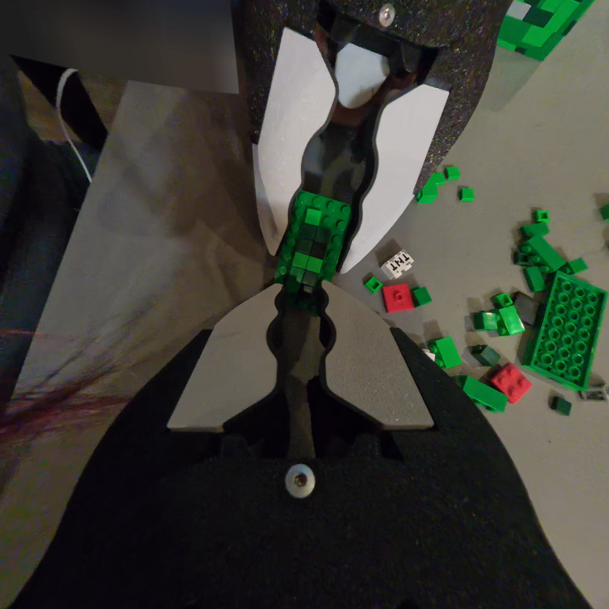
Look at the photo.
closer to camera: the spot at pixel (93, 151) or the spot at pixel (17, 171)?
spot at pixel (17, 171)
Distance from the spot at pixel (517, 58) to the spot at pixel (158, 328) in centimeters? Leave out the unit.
33.1
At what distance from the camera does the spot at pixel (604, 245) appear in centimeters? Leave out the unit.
17.0
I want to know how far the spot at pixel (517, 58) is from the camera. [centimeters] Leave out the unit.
20.1
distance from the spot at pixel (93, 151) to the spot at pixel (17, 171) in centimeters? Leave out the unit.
18.5
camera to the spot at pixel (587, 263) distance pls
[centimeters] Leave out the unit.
16.7
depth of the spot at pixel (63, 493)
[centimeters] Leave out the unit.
12.9
